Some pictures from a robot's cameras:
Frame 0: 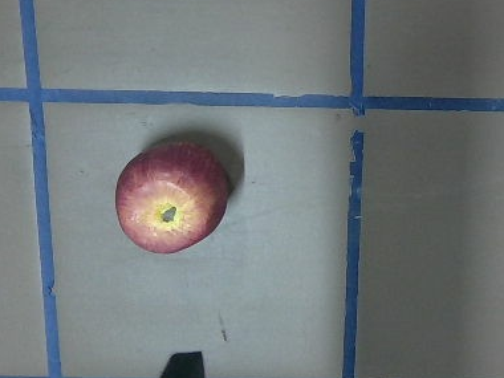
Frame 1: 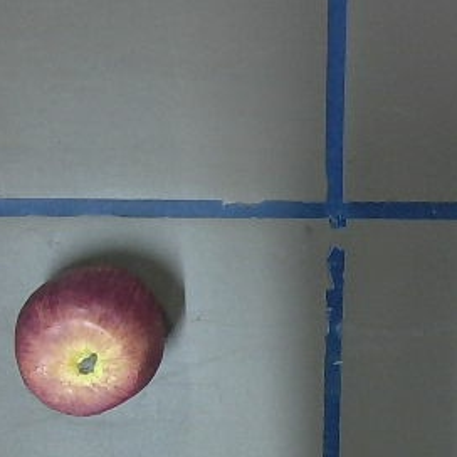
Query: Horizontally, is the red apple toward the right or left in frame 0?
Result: left
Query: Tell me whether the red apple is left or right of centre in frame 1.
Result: left
